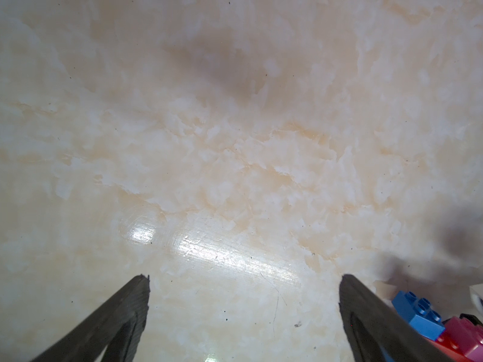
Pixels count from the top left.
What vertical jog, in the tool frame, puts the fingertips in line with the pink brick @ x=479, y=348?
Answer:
16.4 cm down.
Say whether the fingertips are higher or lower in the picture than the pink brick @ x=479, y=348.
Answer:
Higher.
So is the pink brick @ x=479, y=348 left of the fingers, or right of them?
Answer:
Right.
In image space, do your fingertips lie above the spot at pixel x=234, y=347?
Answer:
Yes.
